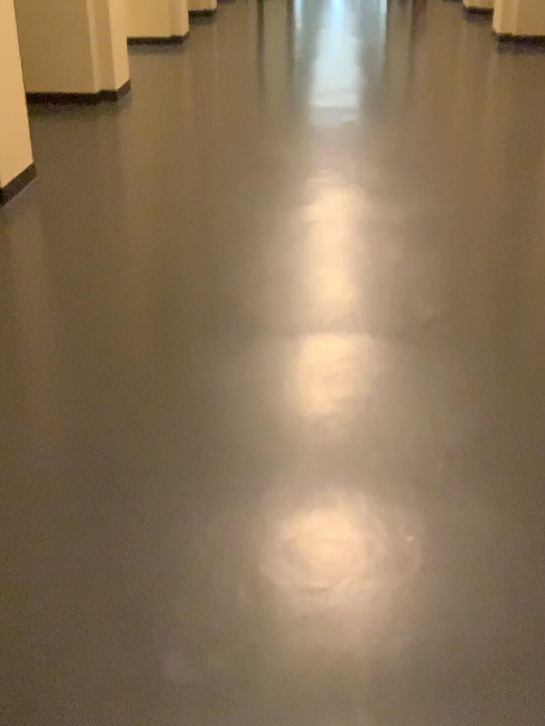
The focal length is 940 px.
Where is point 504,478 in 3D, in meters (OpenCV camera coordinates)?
(0.62, 0.30, 2.51)

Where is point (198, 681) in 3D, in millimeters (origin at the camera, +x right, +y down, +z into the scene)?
(-144, 625, 1894)

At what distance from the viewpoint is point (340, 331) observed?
3.34 meters

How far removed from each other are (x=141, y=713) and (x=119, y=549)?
1.64ft

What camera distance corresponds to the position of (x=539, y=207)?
4.56 metres

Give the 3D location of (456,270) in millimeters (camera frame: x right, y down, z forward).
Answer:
(761, -386, 3855)

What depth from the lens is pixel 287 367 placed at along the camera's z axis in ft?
10.2

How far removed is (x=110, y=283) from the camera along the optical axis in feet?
12.4

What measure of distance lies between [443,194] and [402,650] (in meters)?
3.23

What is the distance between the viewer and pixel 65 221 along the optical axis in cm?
449

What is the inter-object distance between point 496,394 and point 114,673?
151 cm

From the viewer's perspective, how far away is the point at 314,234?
427 cm

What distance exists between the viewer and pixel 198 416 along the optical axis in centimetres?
282

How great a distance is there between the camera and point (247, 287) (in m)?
3.72

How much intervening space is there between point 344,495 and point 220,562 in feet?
1.32

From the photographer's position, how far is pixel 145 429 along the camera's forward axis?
2756 mm
